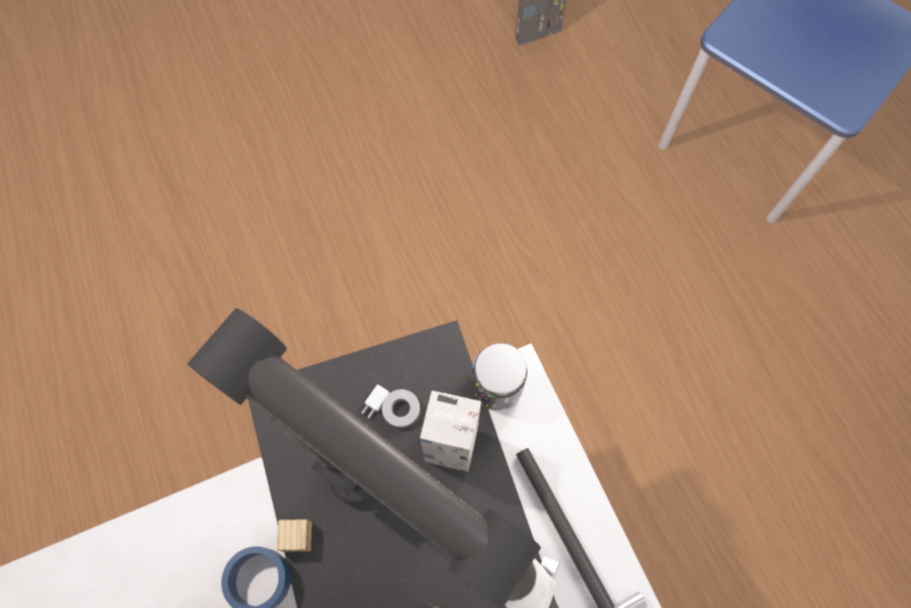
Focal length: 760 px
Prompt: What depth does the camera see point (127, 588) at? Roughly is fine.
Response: 1182mm.

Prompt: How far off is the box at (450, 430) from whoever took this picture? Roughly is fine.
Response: 1073mm.

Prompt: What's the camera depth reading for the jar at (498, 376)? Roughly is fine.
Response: 1194mm.

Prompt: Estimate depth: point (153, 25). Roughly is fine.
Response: 2444mm.

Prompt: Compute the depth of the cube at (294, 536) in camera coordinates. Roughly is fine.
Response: 1167mm.

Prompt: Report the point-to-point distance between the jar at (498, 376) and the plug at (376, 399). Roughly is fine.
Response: 221mm.

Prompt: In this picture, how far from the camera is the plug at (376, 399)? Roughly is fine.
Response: 1273mm.

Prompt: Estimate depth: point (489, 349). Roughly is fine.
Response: 1211mm.

